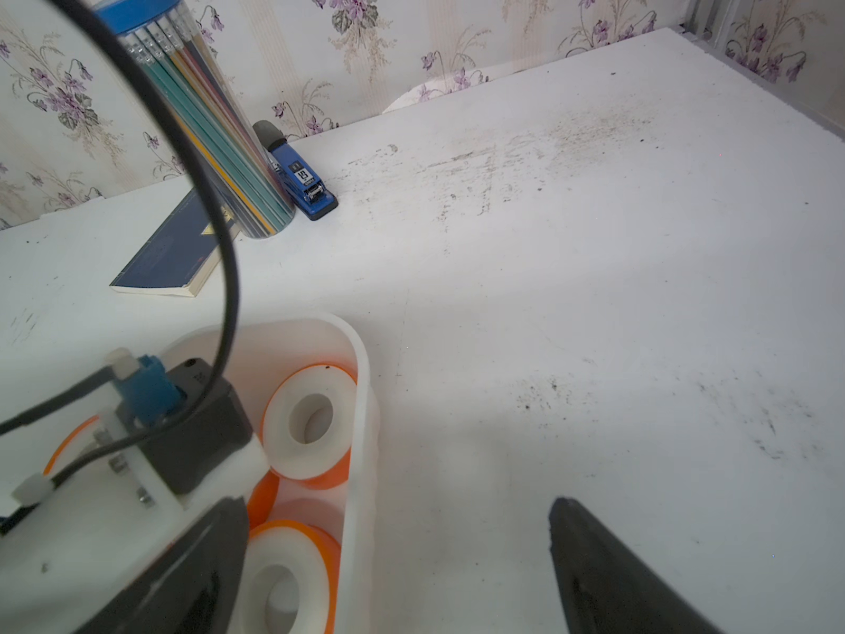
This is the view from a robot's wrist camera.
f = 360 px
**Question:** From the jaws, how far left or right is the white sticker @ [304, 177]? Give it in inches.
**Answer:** It's 3.7 inches left.

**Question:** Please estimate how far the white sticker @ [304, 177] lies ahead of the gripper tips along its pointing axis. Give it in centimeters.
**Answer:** It's 33.9 centimeters.

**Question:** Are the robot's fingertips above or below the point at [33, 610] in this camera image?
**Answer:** The robot's fingertips appear above the point at [33, 610] in the camera image.

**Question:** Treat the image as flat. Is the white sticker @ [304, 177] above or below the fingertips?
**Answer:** The white sticker @ [304, 177] appears above the fingertips in the image.

